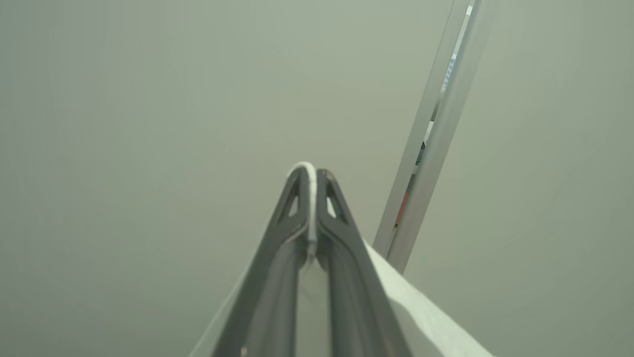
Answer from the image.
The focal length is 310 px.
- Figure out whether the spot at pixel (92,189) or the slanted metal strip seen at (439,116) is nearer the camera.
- The spot at pixel (92,189).
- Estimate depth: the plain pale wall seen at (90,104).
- 44.4 cm.
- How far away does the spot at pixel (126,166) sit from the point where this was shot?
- 47.1 cm.
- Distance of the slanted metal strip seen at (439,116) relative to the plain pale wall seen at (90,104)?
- 58.2 cm.
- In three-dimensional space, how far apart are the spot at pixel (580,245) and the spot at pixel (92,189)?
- 93.0 cm.
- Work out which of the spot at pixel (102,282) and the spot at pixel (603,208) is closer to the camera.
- The spot at pixel (102,282).
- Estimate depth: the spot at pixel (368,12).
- 49.1 cm.
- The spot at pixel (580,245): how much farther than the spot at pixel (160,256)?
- 13.0 cm.
